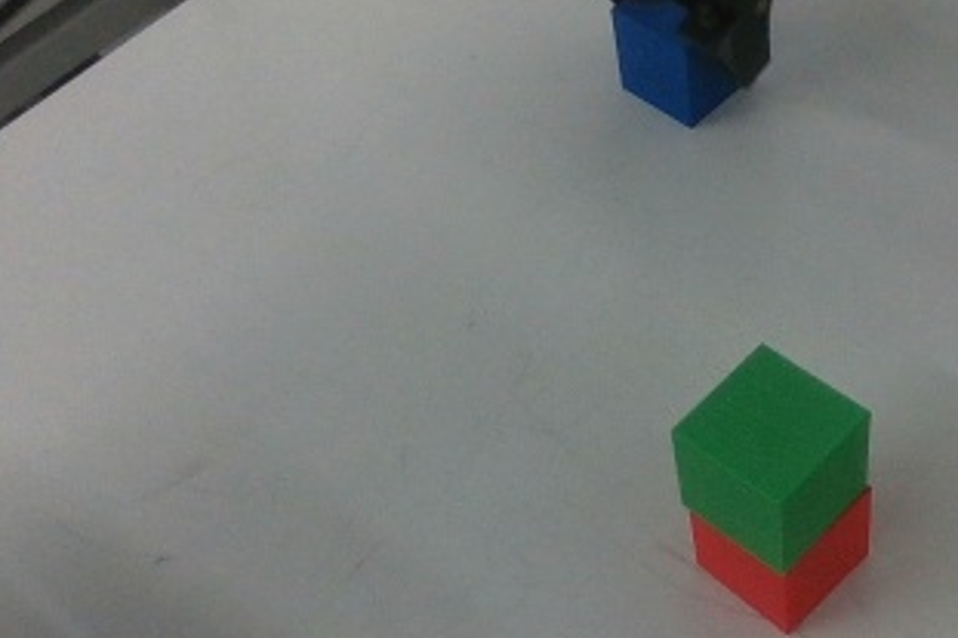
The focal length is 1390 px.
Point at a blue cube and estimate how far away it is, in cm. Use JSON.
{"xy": [673, 60], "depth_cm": 68.2}
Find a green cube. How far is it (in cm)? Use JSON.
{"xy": [771, 439], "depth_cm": 47.4}
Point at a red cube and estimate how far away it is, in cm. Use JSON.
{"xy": [787, 562], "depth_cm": 49.7}
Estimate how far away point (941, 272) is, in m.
0.639
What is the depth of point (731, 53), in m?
0.682
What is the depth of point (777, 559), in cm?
49.7
